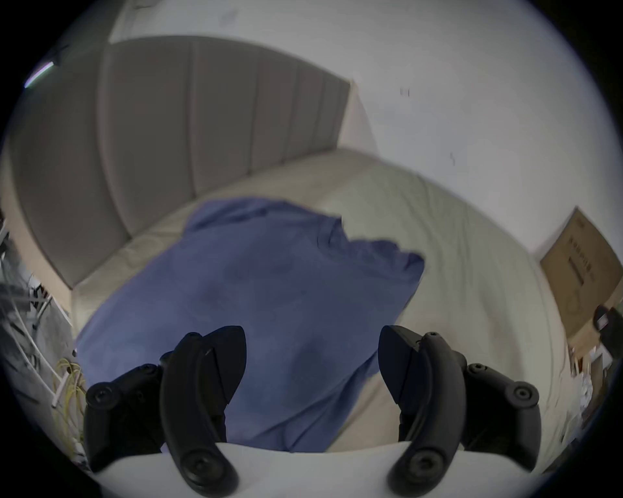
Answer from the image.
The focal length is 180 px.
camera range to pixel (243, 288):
7.7 inches
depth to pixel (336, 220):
12.8 inches
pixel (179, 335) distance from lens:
5.7 inches
